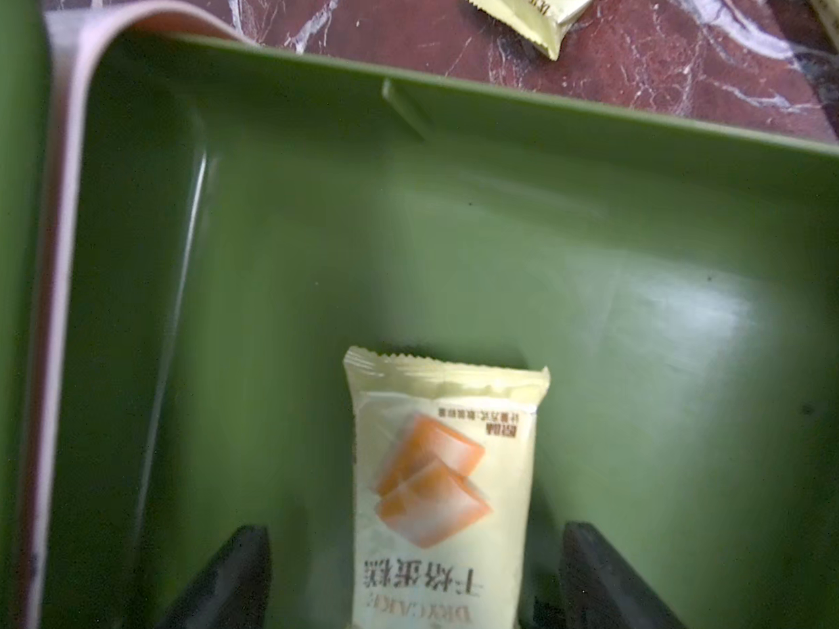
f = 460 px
Prompt: What move in the plane perpendicular to the gripper's axis makes the tool tip face the pale yellow cookie packet at (443, 417) head-on? Answer in a sentence.
Response: Relative to where the gripper currently aims, the pale yellow cookie packet at (443, 417) lies 0.7 cm right and 1.0 cm up.

Prompt: distance from camera to the pale yellow cookie packet at (443, 417)? Answer in a sentence.
Response: In camera coordinates, the pale yellow cookie packet at (443, 417) has a depth of 11.2 cm.

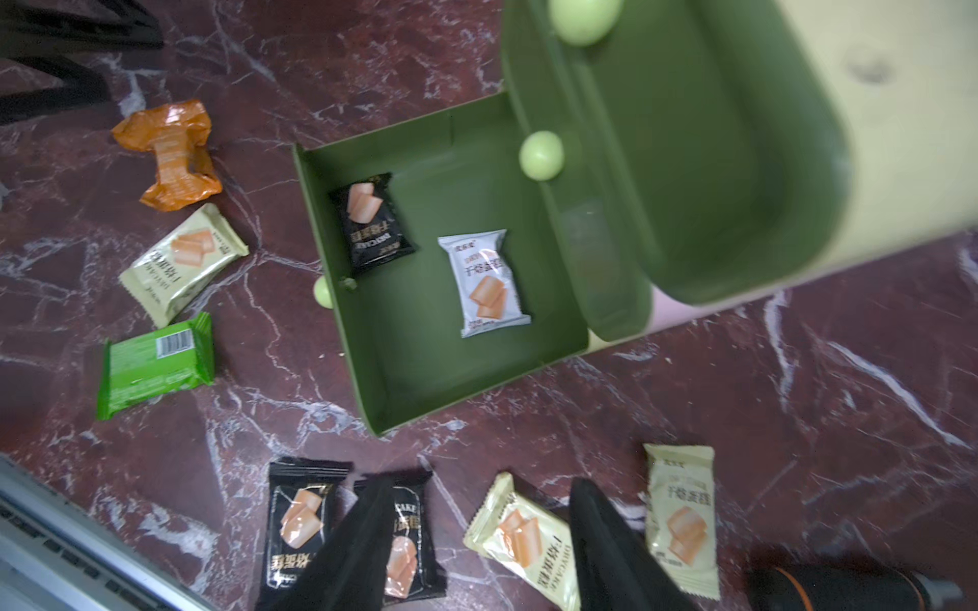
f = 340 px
Prompt: What move in the plane perpendicular to the gripper's axis makes the tool tip face the black packet at (378, 243) head-on? Answer in a sentence.
Response: Relative to where the gripper currently aims, the black packet at (378, 243) lies 8.4 cm left and 0.4 cm up.

Prompt: distance from camera to the pale packet at (514, 533)? Answer in a sentence.
Response: In camera coordinates, the pale packet at (514, 533) has a depth of 23.4 cm.

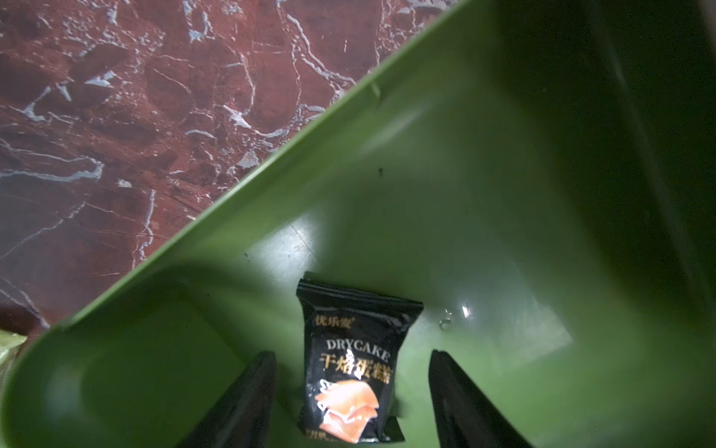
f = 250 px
Prompt: distance from camera to the black packet at (359, 322)? Answer in a sentence.
Response: In camera coordinates, the black packet at (359, 322) has a depth of 11.0 cm.

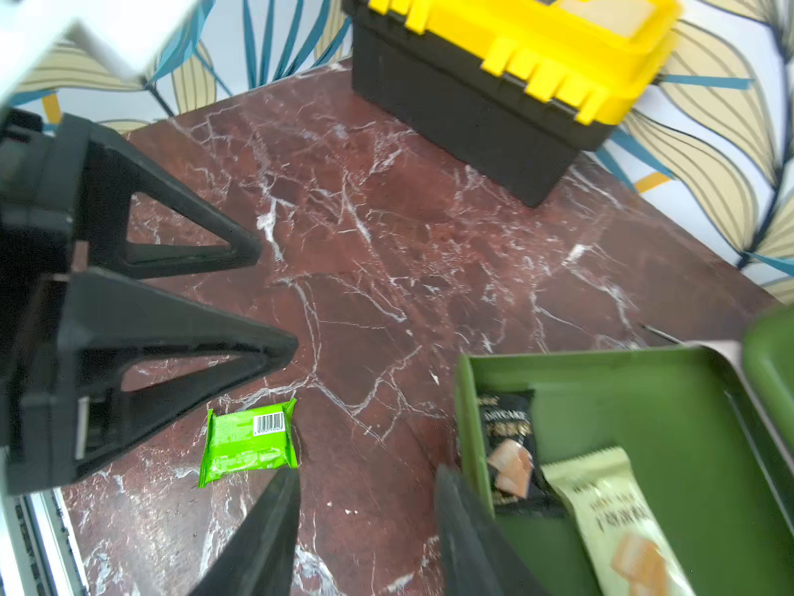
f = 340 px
Prompt: distance from camera to the black packet at (505, 408)? Answer in a sentence.
Response: In camera coordinates, the black packet at (505, 408) has a depth of 24.2 cm.

